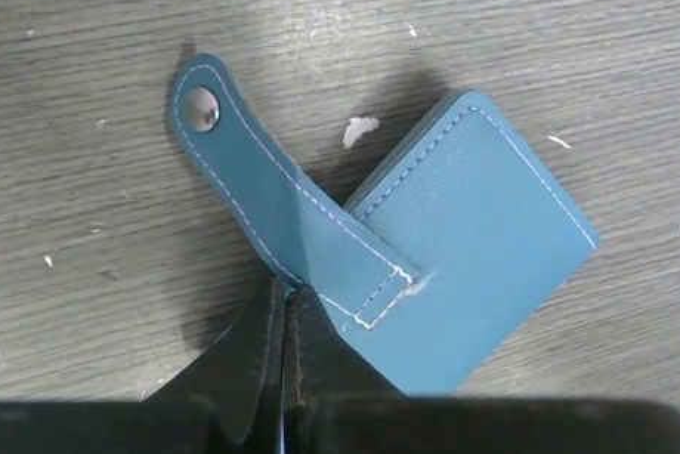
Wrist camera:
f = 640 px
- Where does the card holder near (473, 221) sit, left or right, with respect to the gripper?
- Hmm, right.
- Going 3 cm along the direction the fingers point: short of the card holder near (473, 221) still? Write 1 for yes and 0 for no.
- 0
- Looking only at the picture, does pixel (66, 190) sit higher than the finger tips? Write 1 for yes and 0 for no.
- 1.
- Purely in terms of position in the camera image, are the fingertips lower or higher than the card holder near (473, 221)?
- In the camera image, the fingertips appear lower than the card holder near (473, 221).
